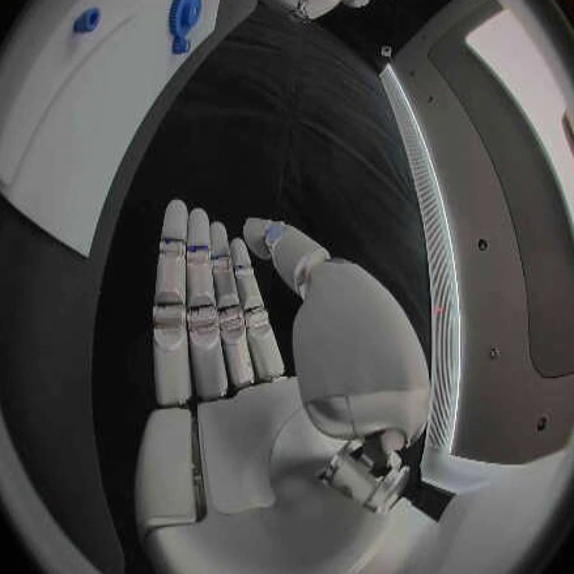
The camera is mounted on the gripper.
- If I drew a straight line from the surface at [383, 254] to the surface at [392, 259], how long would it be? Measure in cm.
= 9.3
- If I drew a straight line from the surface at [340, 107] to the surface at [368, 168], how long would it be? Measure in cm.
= 44.8
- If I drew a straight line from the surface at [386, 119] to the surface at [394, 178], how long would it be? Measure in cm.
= 76.8
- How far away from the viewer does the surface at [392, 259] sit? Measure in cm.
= 94.2
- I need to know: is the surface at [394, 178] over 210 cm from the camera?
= no
